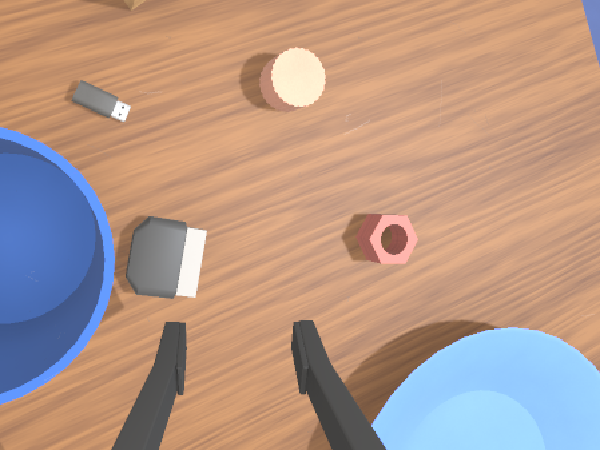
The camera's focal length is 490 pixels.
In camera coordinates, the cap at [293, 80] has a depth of 23.8 centimetres.
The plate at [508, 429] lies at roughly 32.7 centimetres from the camera.
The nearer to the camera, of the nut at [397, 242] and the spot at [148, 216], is the spot at [148, 216].
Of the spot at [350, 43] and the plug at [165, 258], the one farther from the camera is the spot at [350, 43].
